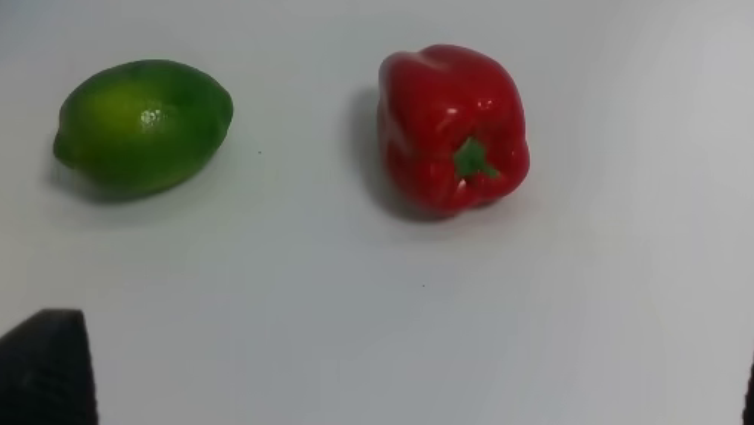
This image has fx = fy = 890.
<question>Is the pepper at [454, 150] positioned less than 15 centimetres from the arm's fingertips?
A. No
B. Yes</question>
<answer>A</answer>
